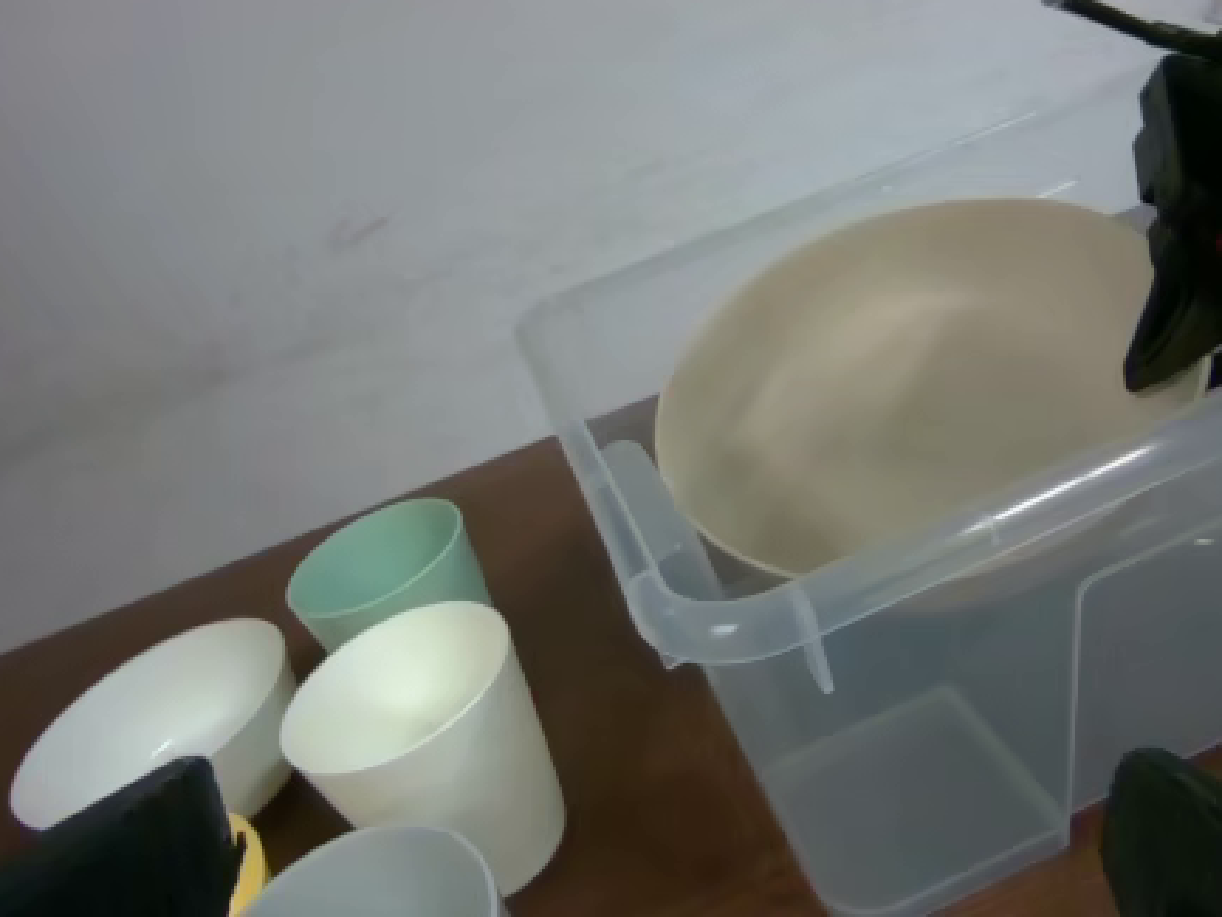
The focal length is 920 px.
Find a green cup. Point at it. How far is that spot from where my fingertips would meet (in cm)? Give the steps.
Where the fingertips would meet: pixel (668, 803), depth ≈ 9.5 cm
Green cup: pixel (376, 548), depth ≈ 40.1 cm
Ahead = object depth − fingertip depth = 40.1 − 9.5 = 30.6 cm
Right of the fingertips ≈ -13.1 cm
Down from the fingertips ≈ -0.3 cm
Straight-line distance = √(ahead² + right² + down²) = √(30.6² + (-13.1)² + (-0.3)²) = 33.3 cm
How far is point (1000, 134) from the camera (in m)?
0.424
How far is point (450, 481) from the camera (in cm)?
62.2
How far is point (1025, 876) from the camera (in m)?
0.263
